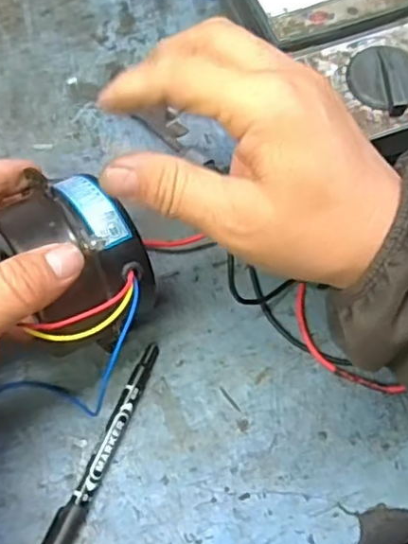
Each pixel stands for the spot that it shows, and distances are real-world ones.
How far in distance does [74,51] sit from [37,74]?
31 mm

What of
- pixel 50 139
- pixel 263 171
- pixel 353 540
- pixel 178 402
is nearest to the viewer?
pixel 263 171

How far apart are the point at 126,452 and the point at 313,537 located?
108 mm

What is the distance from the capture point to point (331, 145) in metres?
0.250

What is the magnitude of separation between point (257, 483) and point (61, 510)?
4.05 inches

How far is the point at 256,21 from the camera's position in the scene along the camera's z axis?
0.388 m

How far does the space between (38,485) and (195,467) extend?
8.5 cm

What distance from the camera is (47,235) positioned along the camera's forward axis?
282 mm

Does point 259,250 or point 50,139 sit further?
point 50,139

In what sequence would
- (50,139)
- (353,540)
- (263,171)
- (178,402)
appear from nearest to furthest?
(263,171) < (353,540) < (178,402) < (50,139)

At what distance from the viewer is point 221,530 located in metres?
0.314

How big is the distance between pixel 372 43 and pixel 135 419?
26.9cm

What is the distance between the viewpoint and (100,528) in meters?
0.317

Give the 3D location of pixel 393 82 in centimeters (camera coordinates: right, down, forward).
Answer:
(10.9, -10.8, 35.5)

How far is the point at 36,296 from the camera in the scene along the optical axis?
0.258 m

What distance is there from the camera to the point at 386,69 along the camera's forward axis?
0.361 meters

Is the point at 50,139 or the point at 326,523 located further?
the point at 50,139

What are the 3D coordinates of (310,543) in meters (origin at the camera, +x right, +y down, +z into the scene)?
(0.055, 0.139, 0.310)

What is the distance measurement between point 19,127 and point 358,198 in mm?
259

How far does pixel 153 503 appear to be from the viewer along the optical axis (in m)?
0.321

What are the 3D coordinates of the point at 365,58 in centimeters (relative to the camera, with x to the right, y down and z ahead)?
(9.7, -12.8, 37.1)

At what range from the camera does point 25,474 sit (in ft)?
1.084

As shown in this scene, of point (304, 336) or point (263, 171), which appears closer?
point (263, 171)
